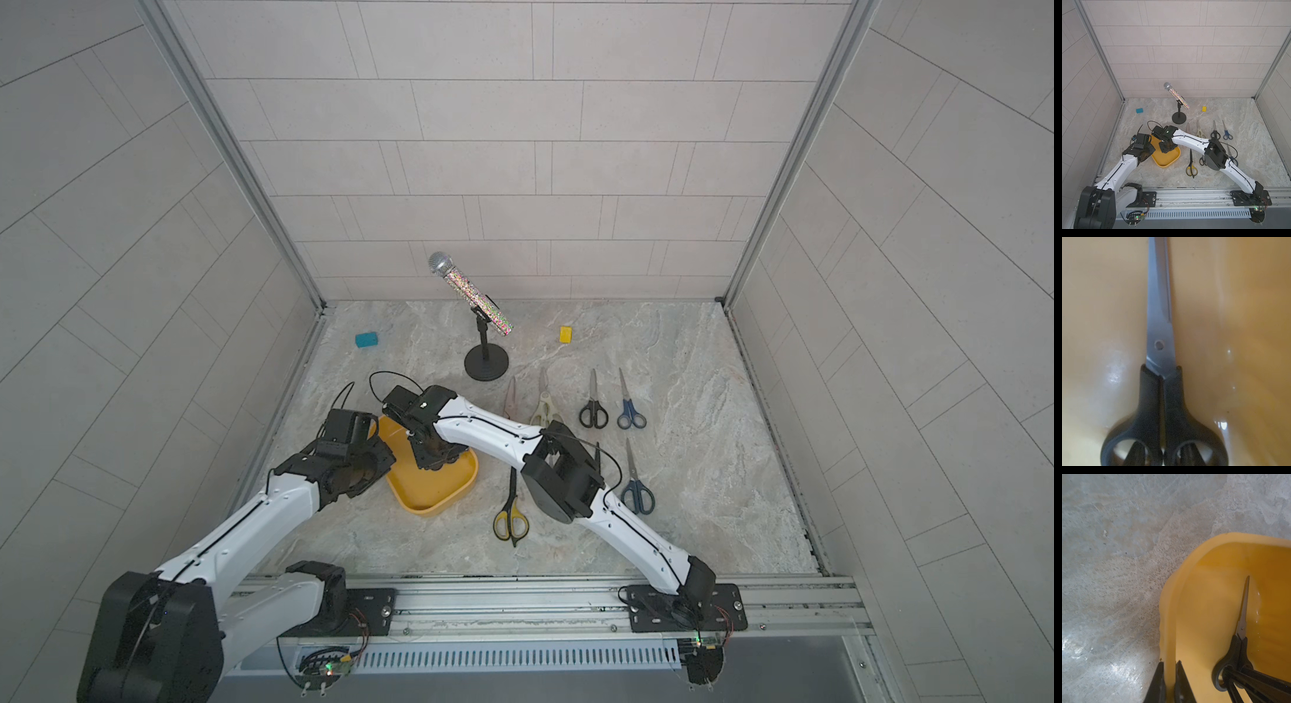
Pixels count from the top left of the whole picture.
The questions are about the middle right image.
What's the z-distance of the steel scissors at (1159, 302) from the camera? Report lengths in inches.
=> About 3.1 inches.
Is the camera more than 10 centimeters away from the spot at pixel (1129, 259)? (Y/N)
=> N
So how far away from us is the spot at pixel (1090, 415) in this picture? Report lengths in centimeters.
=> 9.7 centimeters from the camera.
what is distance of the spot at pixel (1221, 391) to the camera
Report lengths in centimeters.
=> It's 10.1 centimeters away.
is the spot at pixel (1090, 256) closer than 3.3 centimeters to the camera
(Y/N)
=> N
